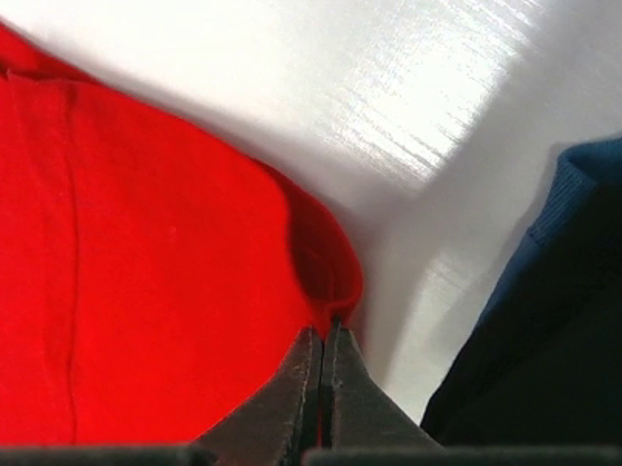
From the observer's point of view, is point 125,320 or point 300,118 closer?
point 300,118

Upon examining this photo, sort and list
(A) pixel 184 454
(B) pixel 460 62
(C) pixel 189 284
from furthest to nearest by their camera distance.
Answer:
(C) pixel 189 284, (B) pixel 460 62, (A) pixel 184 454

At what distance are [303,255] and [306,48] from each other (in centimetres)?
5.6

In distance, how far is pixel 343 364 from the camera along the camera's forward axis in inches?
4.65

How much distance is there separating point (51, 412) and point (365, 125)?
208 mm

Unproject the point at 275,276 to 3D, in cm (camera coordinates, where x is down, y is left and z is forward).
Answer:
(1.3, 1.0, 18.4)

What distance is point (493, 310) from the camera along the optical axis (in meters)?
0.153

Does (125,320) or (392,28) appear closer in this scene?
(392,28)

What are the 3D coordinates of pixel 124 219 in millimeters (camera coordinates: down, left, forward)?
(-4, 60, 202)

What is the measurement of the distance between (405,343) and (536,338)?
4.9 centimetres

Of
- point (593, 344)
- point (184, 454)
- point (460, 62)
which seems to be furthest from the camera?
point (460, 62)

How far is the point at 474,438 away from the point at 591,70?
81 millimetres

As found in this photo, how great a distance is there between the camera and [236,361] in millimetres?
208

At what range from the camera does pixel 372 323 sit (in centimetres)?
18.1

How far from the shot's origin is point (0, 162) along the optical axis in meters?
0.215

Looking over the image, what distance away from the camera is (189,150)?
0.179m

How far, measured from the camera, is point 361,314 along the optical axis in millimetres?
181

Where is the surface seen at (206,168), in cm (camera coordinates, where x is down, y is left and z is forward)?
(-1.8, 3.0, 17.8)

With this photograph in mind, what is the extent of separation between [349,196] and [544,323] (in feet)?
0.200

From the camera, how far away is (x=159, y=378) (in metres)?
0.231

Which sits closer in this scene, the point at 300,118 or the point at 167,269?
the point at 300,118

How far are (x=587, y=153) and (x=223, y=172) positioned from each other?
97 millimetres

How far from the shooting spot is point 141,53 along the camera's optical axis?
0.175 metres
